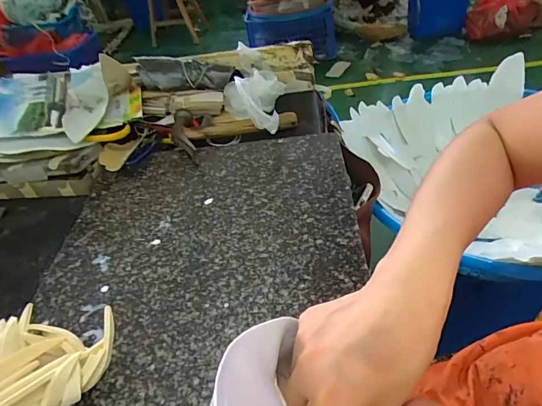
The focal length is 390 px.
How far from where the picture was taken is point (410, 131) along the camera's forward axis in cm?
84.4

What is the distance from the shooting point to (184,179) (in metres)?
0.53

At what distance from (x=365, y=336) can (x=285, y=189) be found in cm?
28.2

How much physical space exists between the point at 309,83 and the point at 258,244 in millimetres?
372

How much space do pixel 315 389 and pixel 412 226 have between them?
132 millimetres

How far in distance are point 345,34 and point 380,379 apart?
8.562ft

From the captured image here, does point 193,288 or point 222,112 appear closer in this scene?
point 193,288

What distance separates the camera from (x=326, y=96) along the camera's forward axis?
3.141ft

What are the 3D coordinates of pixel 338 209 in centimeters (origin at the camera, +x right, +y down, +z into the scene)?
(7.8, 0.8, 44.7)

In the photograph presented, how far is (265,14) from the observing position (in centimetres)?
213.8

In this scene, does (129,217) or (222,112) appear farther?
(222,112)

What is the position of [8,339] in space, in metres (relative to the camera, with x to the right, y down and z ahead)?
(-0.222, 0.116, 0.347)

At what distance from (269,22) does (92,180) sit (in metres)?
1.84

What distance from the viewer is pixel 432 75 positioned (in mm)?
1990

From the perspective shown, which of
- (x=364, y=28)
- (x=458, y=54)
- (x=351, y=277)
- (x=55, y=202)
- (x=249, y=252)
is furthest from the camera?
(x=364, y=28)

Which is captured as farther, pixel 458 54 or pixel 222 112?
pixel 458 54

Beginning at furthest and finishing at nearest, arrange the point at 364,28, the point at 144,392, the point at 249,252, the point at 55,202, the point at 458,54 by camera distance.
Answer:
the point at 364,28, the point at 458,54, the point at 55,202, the point at 249,252, the point at 144,392

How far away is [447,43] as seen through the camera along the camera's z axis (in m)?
2.00

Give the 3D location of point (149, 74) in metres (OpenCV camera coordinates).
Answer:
(-0.195, -0.208, 0.646)

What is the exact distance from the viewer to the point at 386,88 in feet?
6.63

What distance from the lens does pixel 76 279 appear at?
0.43 m

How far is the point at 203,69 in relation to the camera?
65.9cm

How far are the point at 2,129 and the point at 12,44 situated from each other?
7.100 feet
